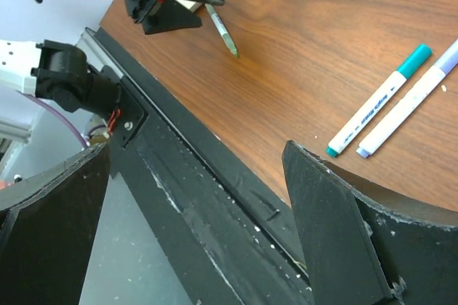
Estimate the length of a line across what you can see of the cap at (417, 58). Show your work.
Real span ≈ 2.9 cm
Endpoints: (402, 73), (428, 48)
Apparent span = √((428 − 402)² + (73 − 48)²) = 36 px
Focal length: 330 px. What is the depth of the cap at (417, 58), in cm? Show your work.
Depth = focal length × real span ÷ apparent span = 330 × 2.9 ÷ 36 = 26.6 cm
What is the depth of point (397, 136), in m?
0.274
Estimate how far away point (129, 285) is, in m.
0.416
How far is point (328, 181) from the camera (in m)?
0.100
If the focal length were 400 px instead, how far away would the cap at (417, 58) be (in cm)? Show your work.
Depth = focal length × real span ÷ apparent span = 400 × 2.9 ÷ 36 = 32.2 cm
